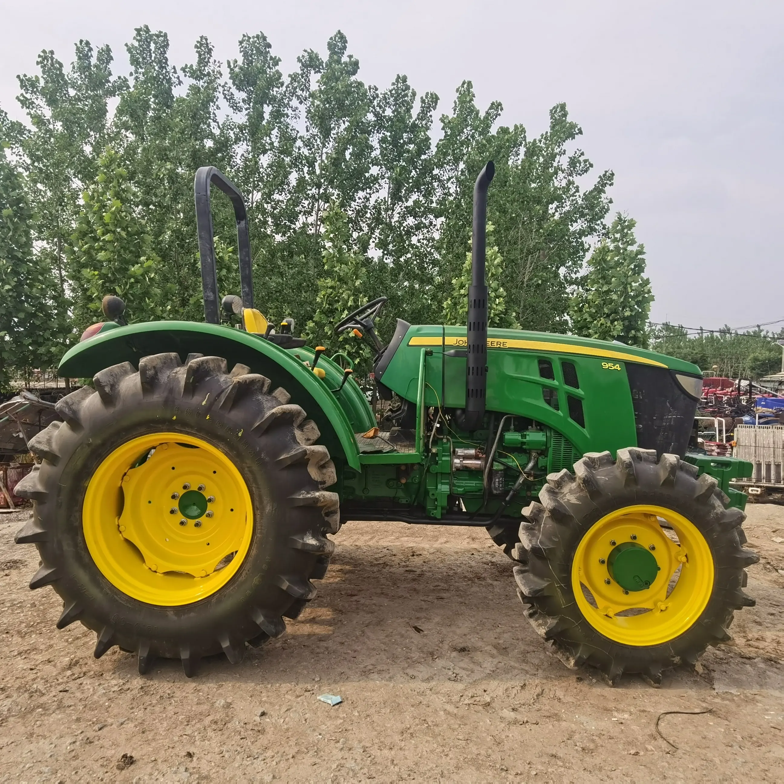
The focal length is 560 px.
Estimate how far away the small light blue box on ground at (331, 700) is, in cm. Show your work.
Endpoints: (317, 697), (342, 701)
Real size ≈ 10.9 cm
Size in pixels = sqrt((342 - 317)^2 + (701 - 697)^2) = 25 px
Depth = focal length * real size / size in pixels = 560 * 10.9 / 25 = 244.2 cm
